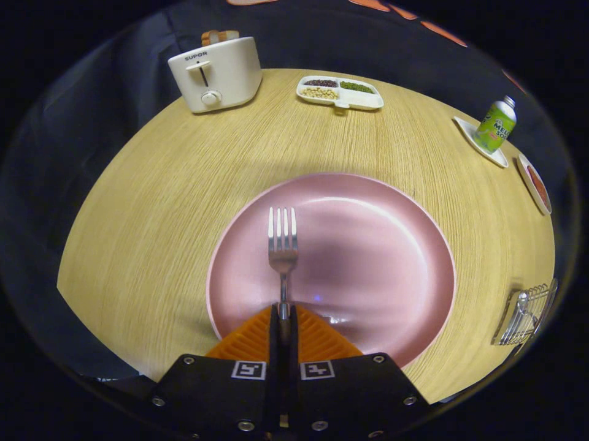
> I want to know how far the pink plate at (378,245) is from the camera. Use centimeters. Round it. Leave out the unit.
17
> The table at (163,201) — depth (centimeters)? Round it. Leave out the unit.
22
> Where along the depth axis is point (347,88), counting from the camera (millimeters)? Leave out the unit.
314
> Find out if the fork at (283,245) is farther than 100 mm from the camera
yes
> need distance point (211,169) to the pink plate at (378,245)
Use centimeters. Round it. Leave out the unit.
22
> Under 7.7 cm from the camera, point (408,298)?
no
